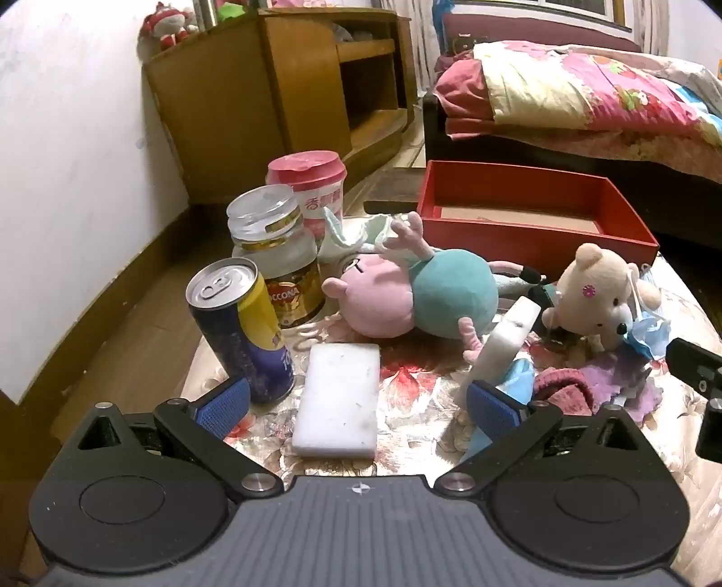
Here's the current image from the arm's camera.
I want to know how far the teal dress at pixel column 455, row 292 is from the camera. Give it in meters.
0.253
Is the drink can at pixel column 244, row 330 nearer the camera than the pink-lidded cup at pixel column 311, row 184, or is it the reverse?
drink can
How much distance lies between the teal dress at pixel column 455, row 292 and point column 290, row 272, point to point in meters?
0.135
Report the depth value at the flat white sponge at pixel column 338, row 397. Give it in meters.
0.244
